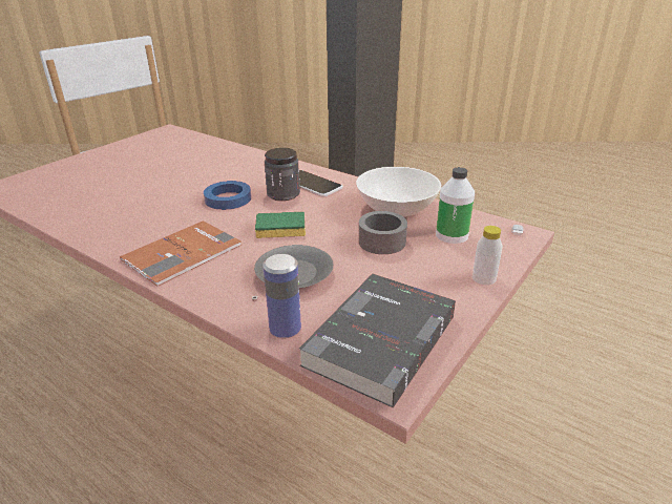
Q: How far from the camera would you say point (163, 190) is?
A: 1330 mm
Q: How far from the camera would you say the sponge at (279, 225) is?
A: 1116 mm
Q: How far from the camera would you say the can at (282, 295) is?
A: 795 mm
Q: How far from the camera would you say the bottle at (455, 208) is?
A: 1052 mm
Q: How far from the camera would you say the bowl at (398, 189) is?
A: 1278 mm
Q: How far from the camera would you say point (62, 224) is?
A: 1182 mm
Q: How far away does point (445, 196) sit from the point where this was shot?
A: 1052 mm
